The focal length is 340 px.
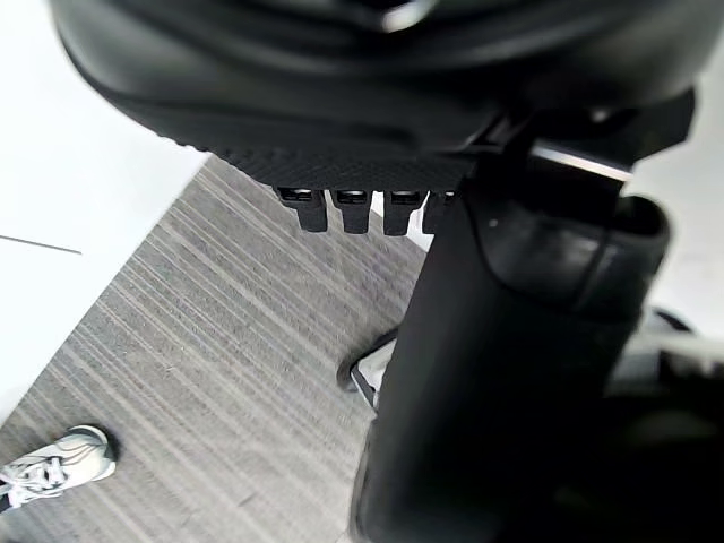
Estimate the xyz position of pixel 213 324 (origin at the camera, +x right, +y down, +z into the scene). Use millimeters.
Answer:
(-313, 72, 647)

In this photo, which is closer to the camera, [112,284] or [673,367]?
[673,367]

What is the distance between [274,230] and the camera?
654mm

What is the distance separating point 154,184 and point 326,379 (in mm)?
466

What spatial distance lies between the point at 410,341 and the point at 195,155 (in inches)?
28.25

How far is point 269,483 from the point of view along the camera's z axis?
24.30 inches

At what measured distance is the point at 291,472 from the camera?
615 millimetres

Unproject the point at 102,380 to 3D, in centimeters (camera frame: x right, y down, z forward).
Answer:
(-53.6, 18.5, 66.0)

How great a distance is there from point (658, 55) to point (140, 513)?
2.914 feet

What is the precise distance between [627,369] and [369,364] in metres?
0.557

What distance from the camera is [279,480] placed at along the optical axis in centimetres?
61.6

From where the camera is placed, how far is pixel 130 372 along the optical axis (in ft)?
2.149

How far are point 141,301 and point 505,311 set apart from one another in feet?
2.564

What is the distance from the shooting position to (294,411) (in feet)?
2.040

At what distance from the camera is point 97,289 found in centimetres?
66.4

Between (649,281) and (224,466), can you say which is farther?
(224,466)

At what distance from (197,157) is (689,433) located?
75.9 centimetres

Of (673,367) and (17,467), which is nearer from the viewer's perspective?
(673,367)

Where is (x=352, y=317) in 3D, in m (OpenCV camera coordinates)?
(-0.047, 0.057, 0.624)

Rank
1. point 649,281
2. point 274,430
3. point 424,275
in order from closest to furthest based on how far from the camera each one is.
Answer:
1. point 649,281
2. point 424,275
3. point 274,430

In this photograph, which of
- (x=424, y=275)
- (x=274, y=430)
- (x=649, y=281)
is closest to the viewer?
(x=649, y=281)

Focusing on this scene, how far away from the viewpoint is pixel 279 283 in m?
0.642

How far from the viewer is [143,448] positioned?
641 mm
